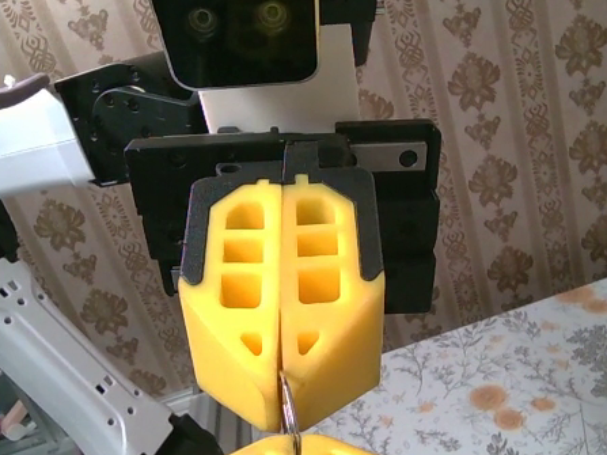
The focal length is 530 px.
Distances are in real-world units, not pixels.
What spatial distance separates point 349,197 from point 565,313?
61.9 centimetres

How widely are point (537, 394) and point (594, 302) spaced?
0.186 m

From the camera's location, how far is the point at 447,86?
68.6 centimetres

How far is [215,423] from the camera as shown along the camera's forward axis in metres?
0.671

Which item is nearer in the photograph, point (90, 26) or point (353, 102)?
point (353, 102)

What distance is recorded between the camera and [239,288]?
0.426 feet

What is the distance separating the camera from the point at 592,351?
58.5 centimetres

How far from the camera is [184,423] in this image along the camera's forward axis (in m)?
0.437

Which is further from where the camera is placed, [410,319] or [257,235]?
[410,319]

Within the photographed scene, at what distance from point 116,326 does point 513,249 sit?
576 mm

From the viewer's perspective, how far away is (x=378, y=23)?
0.655 m

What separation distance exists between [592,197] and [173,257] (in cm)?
72.6

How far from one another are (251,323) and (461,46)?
0.640m

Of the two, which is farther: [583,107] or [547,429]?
[583,107]

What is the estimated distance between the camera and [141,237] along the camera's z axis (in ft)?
2.302

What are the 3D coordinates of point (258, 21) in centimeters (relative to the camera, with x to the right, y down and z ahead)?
(-1.2, -5.4, 14.2)

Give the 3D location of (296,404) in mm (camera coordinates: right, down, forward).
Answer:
(-1, 38, 112)

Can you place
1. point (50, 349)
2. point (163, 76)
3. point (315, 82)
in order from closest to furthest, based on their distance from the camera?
1. point (315, 82)
2. point (163, 76)
3. point (50, 349)

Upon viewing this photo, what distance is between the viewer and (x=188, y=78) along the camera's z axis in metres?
0.155

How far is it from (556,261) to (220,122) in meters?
0.718

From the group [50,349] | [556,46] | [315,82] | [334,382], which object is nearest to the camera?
[334,382]

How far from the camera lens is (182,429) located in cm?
43.2

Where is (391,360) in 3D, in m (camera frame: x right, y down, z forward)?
(0.114, 0.173, 0.684)
